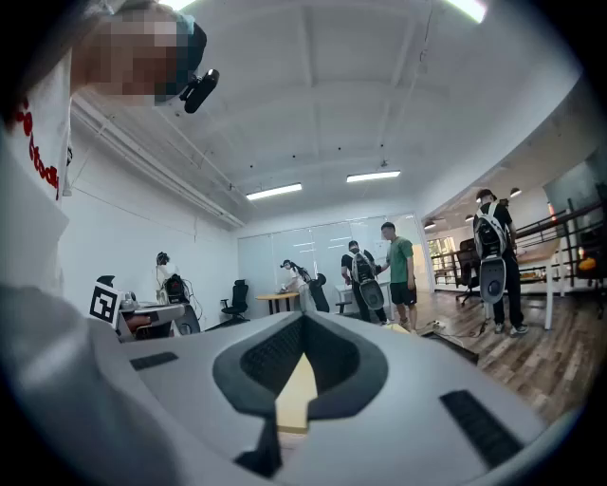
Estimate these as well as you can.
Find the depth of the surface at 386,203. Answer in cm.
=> ~362.3cm
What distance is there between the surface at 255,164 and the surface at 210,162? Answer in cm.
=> ~128.5cm
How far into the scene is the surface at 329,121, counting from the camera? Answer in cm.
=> ~217.3cm
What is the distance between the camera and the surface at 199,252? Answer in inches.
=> ~108.1in
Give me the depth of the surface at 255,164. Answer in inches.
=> ~117.2in
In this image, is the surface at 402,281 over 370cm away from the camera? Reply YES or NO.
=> NO
